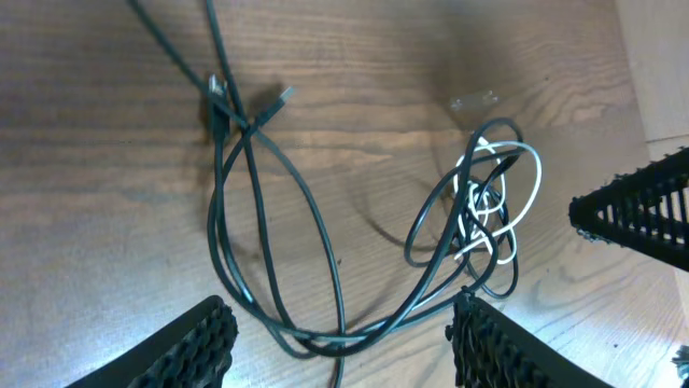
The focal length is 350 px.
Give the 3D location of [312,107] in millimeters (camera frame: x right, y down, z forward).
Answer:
(-27, -69, 278)

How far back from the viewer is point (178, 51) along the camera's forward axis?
228 mm

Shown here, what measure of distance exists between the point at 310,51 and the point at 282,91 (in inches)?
1.79

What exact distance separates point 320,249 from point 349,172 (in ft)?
0.221

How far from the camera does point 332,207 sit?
0.278 meters

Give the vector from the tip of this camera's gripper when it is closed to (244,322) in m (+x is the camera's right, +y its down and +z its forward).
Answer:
(-0.067, 0.051, 0.136)

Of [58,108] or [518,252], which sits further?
[518,252]

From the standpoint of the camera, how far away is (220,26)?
24.5 cm

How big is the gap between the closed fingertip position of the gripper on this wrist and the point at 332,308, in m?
0.181

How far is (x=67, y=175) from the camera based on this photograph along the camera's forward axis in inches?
7.46

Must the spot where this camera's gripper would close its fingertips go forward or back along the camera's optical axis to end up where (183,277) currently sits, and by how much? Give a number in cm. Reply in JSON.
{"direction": "forward", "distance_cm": 12.0}

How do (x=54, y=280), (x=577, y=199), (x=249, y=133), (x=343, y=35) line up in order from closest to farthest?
(x=54, y=280), (x=577, y=199), (x=249, y=133), (x=343, y=35)

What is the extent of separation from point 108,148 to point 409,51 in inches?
10.72

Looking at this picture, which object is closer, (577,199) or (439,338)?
(577,199)

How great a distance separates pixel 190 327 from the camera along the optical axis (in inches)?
2.97

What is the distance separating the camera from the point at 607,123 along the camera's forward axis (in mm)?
583

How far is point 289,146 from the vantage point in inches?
10.36

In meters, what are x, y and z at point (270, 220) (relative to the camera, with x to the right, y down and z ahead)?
(-0.054, 0.018, 0.249)

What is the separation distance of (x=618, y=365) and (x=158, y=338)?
660 millimetres

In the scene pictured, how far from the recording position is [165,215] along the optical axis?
0.213 m

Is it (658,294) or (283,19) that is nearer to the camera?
(283,19)

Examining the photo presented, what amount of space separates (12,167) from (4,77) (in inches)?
1.87

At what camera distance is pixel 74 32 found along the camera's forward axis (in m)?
0.199

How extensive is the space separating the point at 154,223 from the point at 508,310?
360 mm

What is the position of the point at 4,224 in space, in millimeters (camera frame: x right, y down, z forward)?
(-172, 15, 174)

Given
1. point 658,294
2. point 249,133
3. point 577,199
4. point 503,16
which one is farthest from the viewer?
point 658,294

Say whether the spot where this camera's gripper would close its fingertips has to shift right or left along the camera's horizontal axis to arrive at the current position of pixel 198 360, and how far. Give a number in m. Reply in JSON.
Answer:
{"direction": "left", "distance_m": 0.033}
